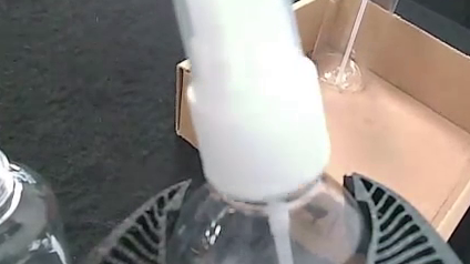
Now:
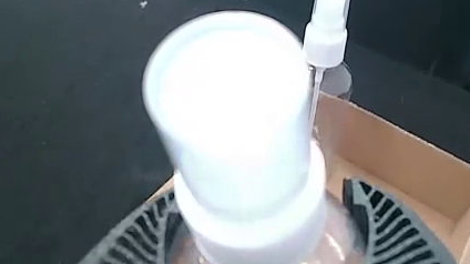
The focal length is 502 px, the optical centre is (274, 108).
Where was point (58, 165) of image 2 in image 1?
[106, 39]
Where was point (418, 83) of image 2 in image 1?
[452, 30]
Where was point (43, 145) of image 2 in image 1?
[94, 21]
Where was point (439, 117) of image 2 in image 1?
out of view
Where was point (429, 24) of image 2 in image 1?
[455, 12]
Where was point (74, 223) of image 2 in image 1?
[119, 85]
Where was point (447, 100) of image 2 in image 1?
out of view
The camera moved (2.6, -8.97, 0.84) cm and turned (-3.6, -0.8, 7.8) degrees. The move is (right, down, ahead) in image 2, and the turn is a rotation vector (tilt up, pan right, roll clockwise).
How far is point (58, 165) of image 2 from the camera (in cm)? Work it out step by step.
In image 1: (106, 39)
Lens distortion: small
With the camera's turn undone = (106, 39) rotated by (3.6, 0.8, -7.8) degrees = (102, 30)
Shift in y = 30 − 165 = -135 px
Pixels from centre = 30 − 108 = -78 px
Depth = (focal length × move down − pixels from centre × move ahead) / shift = (502 × (-8.97) − (-78) × 0.84) / (-135) = (-4502.94 − (-65.52)) / (-135) = -4437.42 / (-135) = 32.9 cm
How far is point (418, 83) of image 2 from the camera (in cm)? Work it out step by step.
In image 1: (452, 30)
Lens distortion: small
With the camera's turn undone = (452, 30) rotated by (3.6, 0.8, -7.8) degrees = (448, -28)
Shift in y = -28 − 83 = -111 px
Pixels from centre = -28 − 108 = -136 px
Depth = (focal length × move down − pixels from centre × move ahead) / shift = (502 × (-8.97) − (-136) × 0.84) / (-111) = (-4502.94 − (-114.24)) / (-111) = -4388.7 / (-111) = 39.5 cm
